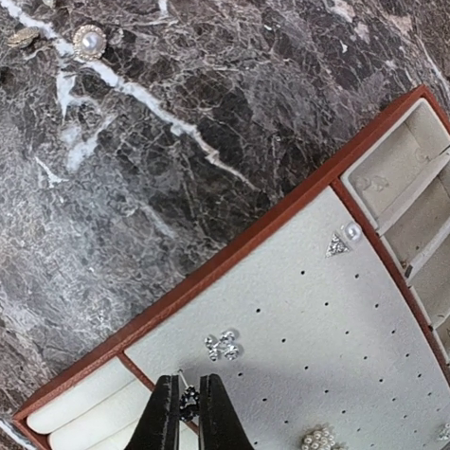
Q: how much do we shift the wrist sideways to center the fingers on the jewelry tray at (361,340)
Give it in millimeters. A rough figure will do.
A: right: 61 millimeters
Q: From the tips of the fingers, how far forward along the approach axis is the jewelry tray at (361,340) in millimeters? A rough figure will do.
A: 10 millimeters
